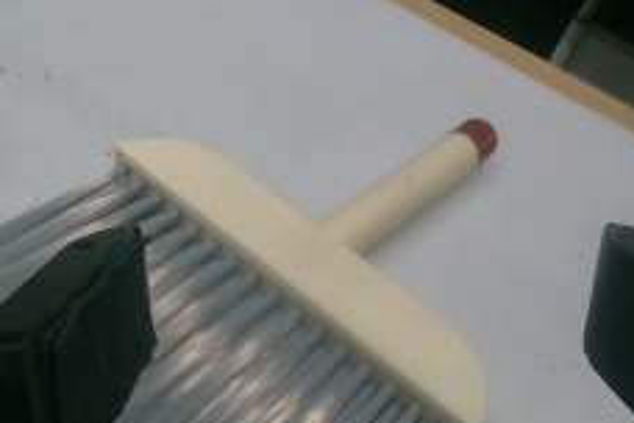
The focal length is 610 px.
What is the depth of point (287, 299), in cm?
20.1
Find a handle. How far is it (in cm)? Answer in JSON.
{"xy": [374, 215], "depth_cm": 24.2}
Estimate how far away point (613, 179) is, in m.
0.36
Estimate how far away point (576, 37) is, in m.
1.56
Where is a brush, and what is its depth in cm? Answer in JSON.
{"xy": [307, 399], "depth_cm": 18.0}
